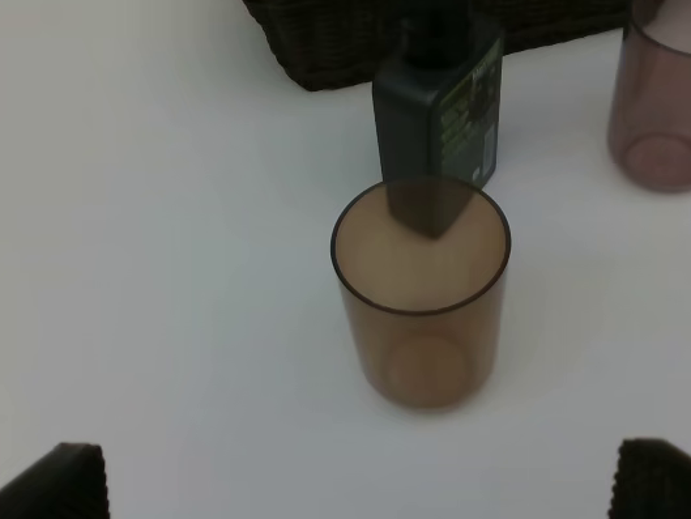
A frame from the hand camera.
greater camera distance (the pump bottle at (438, 117), the table at (150, 215))	table
the cup at (422, 294) or the dark basket at (346, 18) nearer camera	cup
viewer distance to point (98, 101) (cm)	53
which farther point (402, 467) or point (131, 327)	point (131, 327)
which nearer point (116, 267) or point (400, 54)	point (400, 54)
point (187, 25) vs point (248, 173) closest	point (248, 173)
